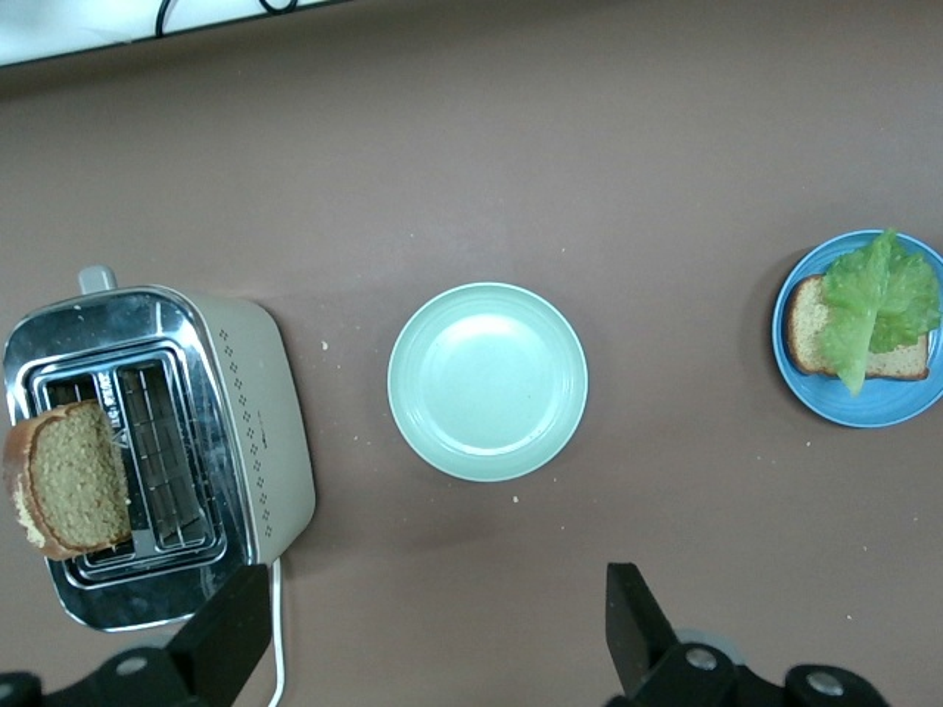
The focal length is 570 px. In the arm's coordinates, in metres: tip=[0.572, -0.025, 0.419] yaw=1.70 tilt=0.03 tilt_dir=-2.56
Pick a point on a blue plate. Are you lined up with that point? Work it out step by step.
Blue plate: at (486, 382)
Where the gripper would land: (472, 395)
Error right in the image ≈ 0.015 m
Error up in the image ≈ 0.013 m
Image right, in the arm's axes = (cos(yaw), sin(yaw)) = (cos(1.70), sin(1.70)) = (-0.129, 0.992)
Image up, in the arm's axes = (-sin(yaw), cos(yaw)) = (-0.992, -0.129)
Move = error right × image right + error up × image up = 0.015 × (-0.129, 0.992) + 0.013 × (-0.992, -0.129) = (-0.015, 0.013) m
Target = tip + move = (0.572, -0.025) + (-0.015, 0.013) = (0.557, -0.012) m
Length of the move = √((-0.015)² + 0.013²) = 0.01985 m
Lined up (within 0.02 m)? 0.01985 < 0.02, so yes
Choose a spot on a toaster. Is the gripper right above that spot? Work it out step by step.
Toaster: at (187, 374)
Where the gripper would land: (472, 395)
Error right in the image ≈ -0.199 m
Error up in the image ≈ 0.041 m
Image right, in the arm's axes = (cos(yaw), sin(yaw)) = (cos(1.70), sin(1.70)) = (-0.129, 0.992)
Image up, in the arm's axes = (-sin(yaw), cos(yaw)) = (-0.992, -0.129)
Move = error right × image right + error up × image up = -0.199 × (-0.129, 0.992) + 0.041 × (-0.992, -0.129) = (-0.015, -0.203) m
Target = tip + move = (0.572, -0.025) + (-0.015, -0.203) = (0.557, -0.228) m
Length of the move = √((-0.015)² + (-0.203)²) = 0.204 m
Lined up (within 0.02 m)? 0.204 ≥ 0.02, so no
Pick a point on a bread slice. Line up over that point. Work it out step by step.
Bread slice: at (64, 470)
Where the gripper would land: (472, 395)
Error right in the image ≈ -0.277 m
Error up in the image ≈ -0.021 m
Image right, in the arm's axes = (cos(yaw), sin(yaw)) = (cos(1.70), sin(1.70)) = (-0.129, 0.992)
Image up, in the arm's axes = (-sin(yaw), cos(yaw)) = (-0.992, -0.129)
Move = error right × image right + error up × image up = -0.277 × (-0.129, 0.992) + (-0.021) × (-0.992, -0.129) = (0.057, -0.272) m
Target = tip + move = (0.572, -0.025) + (0.057, -0.272) = (0.629, -0.297) m
Length of the move = √(0.057² + (-0.272)²) = 0.278 m
Lined up before the move (within 0.02 m)? 0.278 ≥ 0.02, so no
